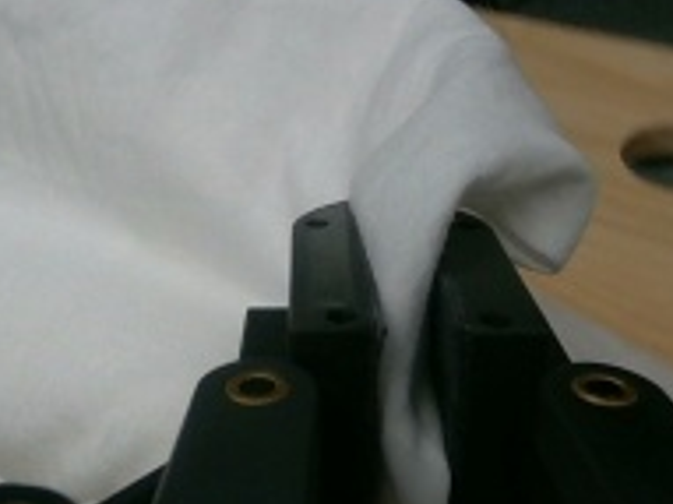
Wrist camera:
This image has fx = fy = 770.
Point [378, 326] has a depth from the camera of 86 mm.
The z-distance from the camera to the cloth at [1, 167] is 162 mm.
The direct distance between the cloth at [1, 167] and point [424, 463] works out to 120 mm.
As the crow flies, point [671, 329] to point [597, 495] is 233 mm.
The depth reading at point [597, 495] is 61 mm.
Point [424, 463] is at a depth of 84 mm.
